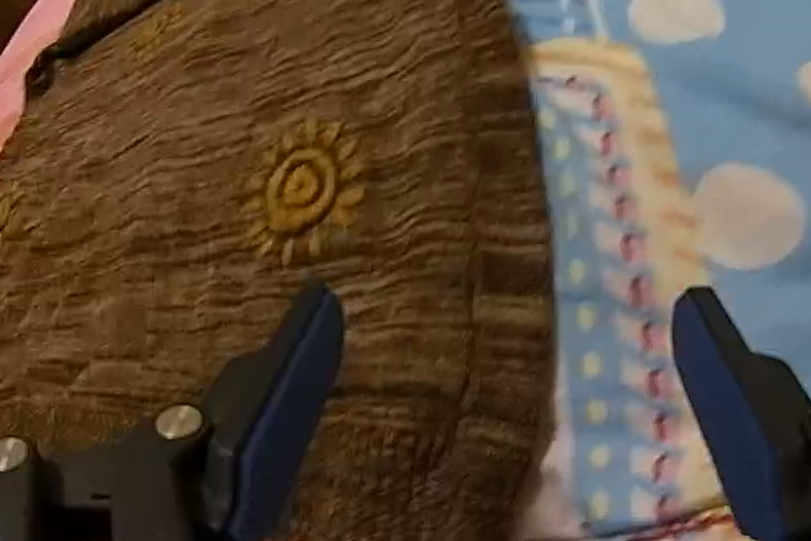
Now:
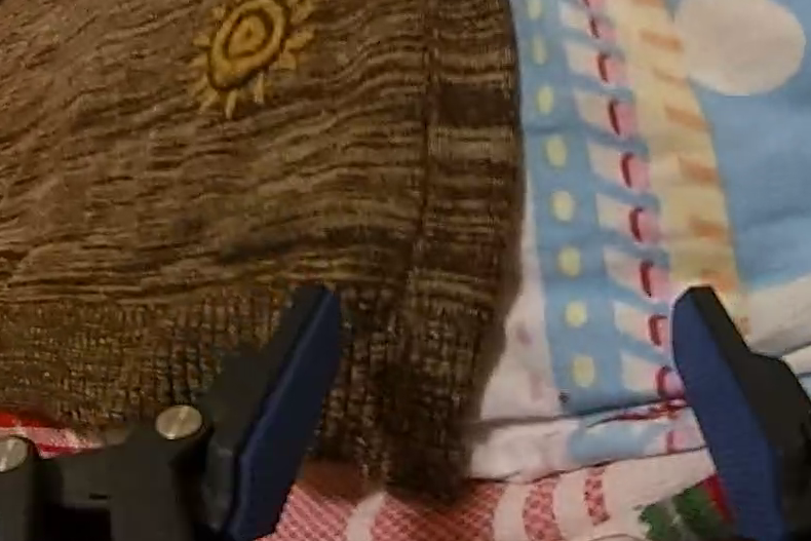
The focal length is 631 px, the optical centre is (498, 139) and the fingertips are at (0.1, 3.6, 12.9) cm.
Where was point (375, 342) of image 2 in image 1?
[430, 478]
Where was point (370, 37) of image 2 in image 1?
[416, 203]
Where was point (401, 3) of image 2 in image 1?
[444, 172]
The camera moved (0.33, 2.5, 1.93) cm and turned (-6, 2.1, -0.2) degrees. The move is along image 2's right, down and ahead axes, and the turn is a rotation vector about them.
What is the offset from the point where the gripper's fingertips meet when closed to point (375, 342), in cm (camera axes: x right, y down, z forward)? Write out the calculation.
In image 1: (430, 478)
Lens distortion: too large to triangulate
Depth by eye ≈ 11.8 cm
Right of the camera ≈ -2.4 cm
Down from the camera ≈ 4.0 cm
Offset = (right, down, depth) − fingertips = (-2.4, 4.0, 11.8) − (0.1, 3.6, 12.9) = (-2.5, 0.4, -1.1) cm
Would closing now pinch that exact spot? maybe
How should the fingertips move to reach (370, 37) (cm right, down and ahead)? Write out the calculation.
In image 1: (416, 203)
Lens distortion: small
With the camera's turn undone = (416, 203) rotated by (6, -2.1, 0.2) degrees = (393, 137)
Disparity in y = 137 − 37 = 100 px
Pixels from centre = 137 − 139 = -2 px
Depth = (focal length × move down − pixels from centre × move ahead) / disparity = (631 × 2.5 − (-2) × 1.93) / 100 = (1577.5 − (-3.86)) / 100 = 1581.36 / 100 = 15.8 cm
Right of the camera = (x − centre x) × depth / focal length = (370 − 498) × 15.8 / 631 = -3.2 cm
Down from the camera = (y − centre y) × depth / focal length = (37 − 139) × 15.8 / 631 = -2.6 cm
Offset = (right, down, depth) − fingertips = (-3.2, -2.6, 15.8) − (0.1, 3.6, 12.9) = (-3.3, -6.2, 2.9) cm
Would closing now pinch that exact spot? no
